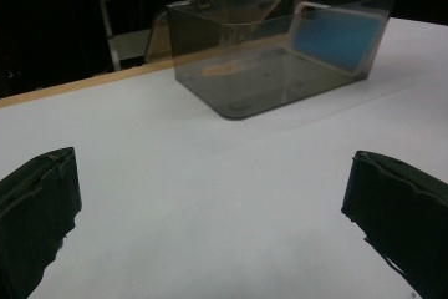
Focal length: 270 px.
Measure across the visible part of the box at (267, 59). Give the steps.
Actual size ≈ 25.1 cm
Edges: (174, 59), (372, 59)
Size in the image = 372 − 174 = 198 px
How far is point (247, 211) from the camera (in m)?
0.20
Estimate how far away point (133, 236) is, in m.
0.19
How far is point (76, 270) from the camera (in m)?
0.17
